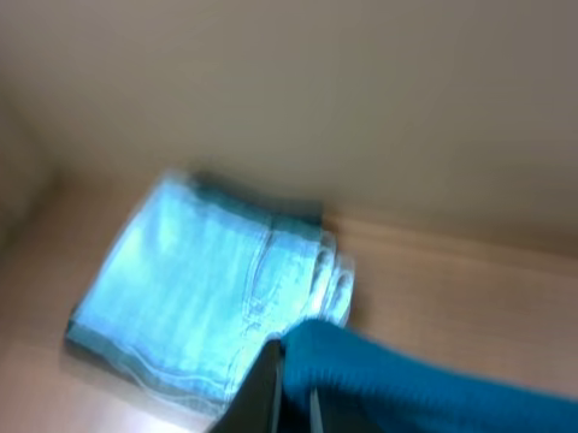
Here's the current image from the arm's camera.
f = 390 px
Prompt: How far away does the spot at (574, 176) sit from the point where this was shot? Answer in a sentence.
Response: In this image, the depth of the spot at (574, 176) is roughly 385 millimeters.

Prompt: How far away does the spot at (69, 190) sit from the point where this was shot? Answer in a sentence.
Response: In this image, the depth of the spot at (69, 190) is roughly 649 millimeters.

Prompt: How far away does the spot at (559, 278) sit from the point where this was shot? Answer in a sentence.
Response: In this image, the depth of the spot at (559, 278) is roughly 490 millimeters.

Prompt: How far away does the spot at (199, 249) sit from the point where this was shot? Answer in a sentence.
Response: In this image, the depth of the spot at (199, 249) is roughly 490 millimeters.

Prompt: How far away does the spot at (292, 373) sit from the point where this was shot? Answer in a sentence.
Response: In this image, the depth of the spot at (292, 373) is roughly 74 millimeters.

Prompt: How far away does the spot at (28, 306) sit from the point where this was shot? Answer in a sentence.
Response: In this image, the depth of the spot at (28, 306) is roughly 533 millimeters.

